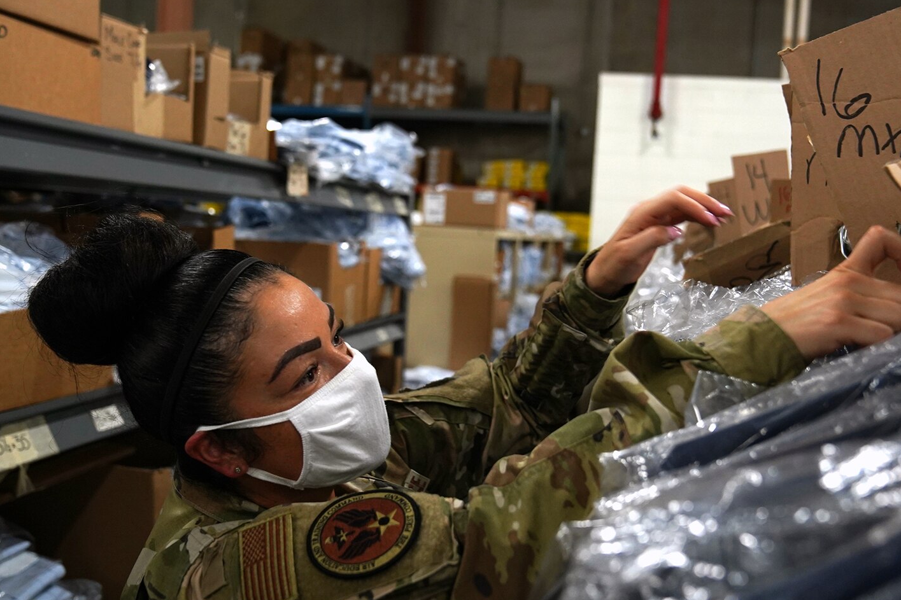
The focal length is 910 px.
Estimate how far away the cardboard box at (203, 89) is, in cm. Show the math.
Edge pixels: (200, 30), (200, 145)
Physical size ≈ 30.3 cm
Size in pixels = 145 - 30 = 115 px
Depth = focal length · physical size / size in pixels = 910 · 30.3 / 115 = 239.8 cm
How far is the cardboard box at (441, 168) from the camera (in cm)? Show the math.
Edge pixels: (435, 146), (435, 185)
Physical size ≈ 30.2 cm
Size in pixels = 185 - 146 = 39 px
Depth = focal length · physical size / size in pixels = 910 · 30.2 / 39 = 704.7 cm
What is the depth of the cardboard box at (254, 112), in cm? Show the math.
Edge pixels: (254, 71), (249, 155)
Physical size ≈ 25.5 cm
Size in pixels = √((254 - 249)² + (155 - 71)²) = 84 px
Depth = focal length · physical size / size in pixels = 910 · 25.5 / 84 = 276.2 cm
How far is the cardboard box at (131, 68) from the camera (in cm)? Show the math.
Edge pixels: (130, 24), (131, 131)
Physical size ≈ 23.4 cm
Size in pixels = √((131 - 130)² + (131 - 24)²) = 107 px
Depth = focal length · physical size / size in pixels = 910 · 23.4 / 107 = 199.0 cm
